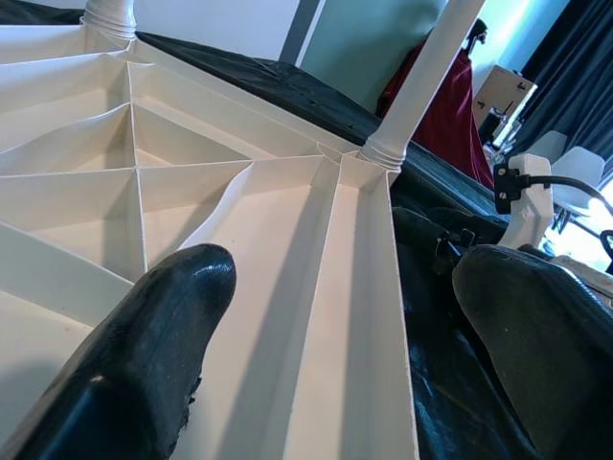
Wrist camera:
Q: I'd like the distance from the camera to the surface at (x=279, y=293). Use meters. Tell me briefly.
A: The z-distance from the camera to the surface at (x=279, y=293) is 0.212 meters.
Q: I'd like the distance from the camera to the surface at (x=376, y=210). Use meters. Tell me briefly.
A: The z-distance from the camera to the surface at (x=376, y=210) is 0.333 meters.
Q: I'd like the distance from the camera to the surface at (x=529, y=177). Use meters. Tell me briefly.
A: The z-distance from the camera to the surface at (x=529, y=177) is 0.372 meters.
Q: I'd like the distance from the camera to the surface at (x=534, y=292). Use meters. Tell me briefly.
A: The z-distance from the camera to the surface at (x=534, y=292) is 0.075 meters.
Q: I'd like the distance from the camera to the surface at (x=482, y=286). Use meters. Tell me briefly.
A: The z-distance from the camera to the surface at (x=482, y=286) is 0.091 meters.
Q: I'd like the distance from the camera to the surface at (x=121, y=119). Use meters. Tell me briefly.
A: The z-distance from the camera to the surface at (x=121, y=119) is 0.267 meters.
